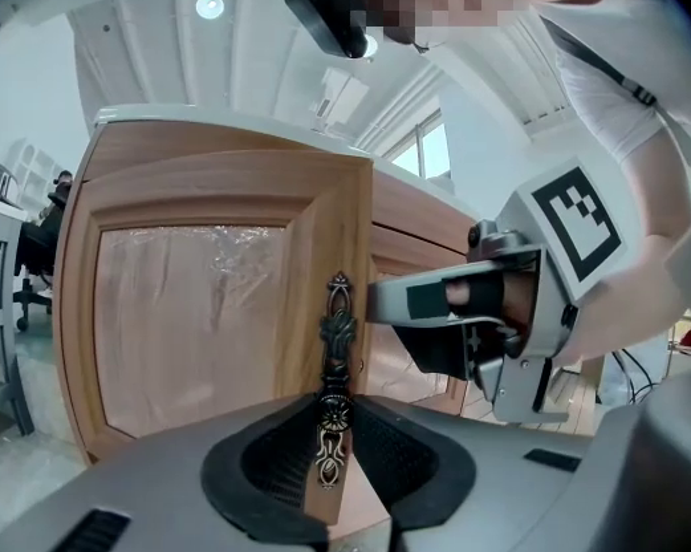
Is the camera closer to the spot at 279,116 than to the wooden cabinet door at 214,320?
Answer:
no
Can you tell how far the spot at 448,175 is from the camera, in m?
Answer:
about 3.527m
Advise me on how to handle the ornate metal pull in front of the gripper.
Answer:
Grip it firmly around its narrow middle and pull gently and steadily so the fixture isn't strained.
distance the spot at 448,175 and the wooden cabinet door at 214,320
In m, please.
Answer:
about 4.468m
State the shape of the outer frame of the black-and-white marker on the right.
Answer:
Square
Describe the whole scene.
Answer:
A gripper with dark pads is closed around an ornate metal handle on a wooden cabinet in a bright white room. To the right, a person's arm holds a second gripper device with a black-and-white marker on it. An office chair and a window are visible in the background.
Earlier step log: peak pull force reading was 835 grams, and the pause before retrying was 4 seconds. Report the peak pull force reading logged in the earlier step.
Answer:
835 grams
